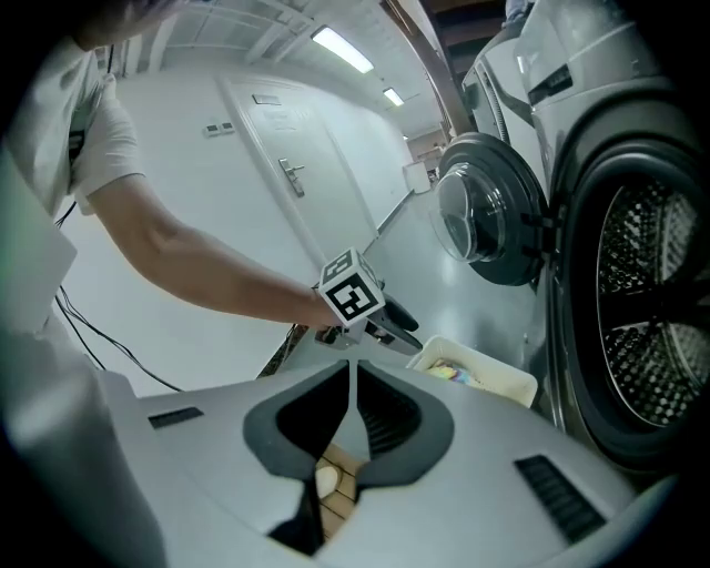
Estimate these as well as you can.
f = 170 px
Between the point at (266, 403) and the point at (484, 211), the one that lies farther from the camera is the point at (484, 211).
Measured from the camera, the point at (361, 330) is 230 millimeters away.
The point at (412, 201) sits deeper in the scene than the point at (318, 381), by 3095 millimeters.
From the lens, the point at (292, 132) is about 1136 millimeters away.
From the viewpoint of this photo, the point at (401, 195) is 3064 millimeters away.
